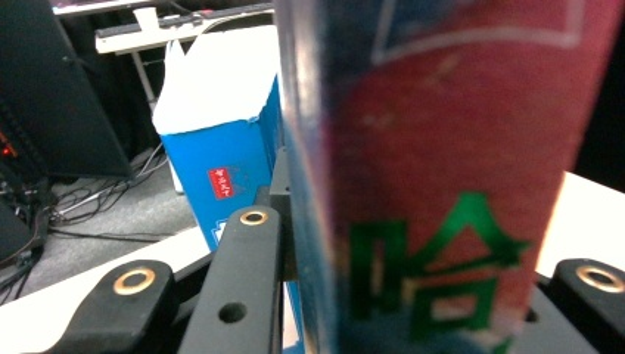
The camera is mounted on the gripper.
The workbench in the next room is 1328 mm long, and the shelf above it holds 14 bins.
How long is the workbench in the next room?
1328 mm
Identify the one closer to the camera: the spot at pixel [235, 232] or the spot at pixel [89, 39].
spot at pixel [235, 232]
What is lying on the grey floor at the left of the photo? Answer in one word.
Cables
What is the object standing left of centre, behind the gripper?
It is a blue box with a white top and a small red label.
What distance separates the point @ [221, 148] from the camera in meters?
0.1
depth from camera for the spot at pixel [96, 67]
Report lengths in meters.
1.4
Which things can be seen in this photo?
A red package with green writing, a blue and white box, black gripper parts, a white surface and some cables on the floor are in view.
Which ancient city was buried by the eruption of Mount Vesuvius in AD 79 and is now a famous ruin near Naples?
Pompeii
I'd like the distance from the camera to the spot at pixel [74, 198]. Report lengths in meters.
1.6
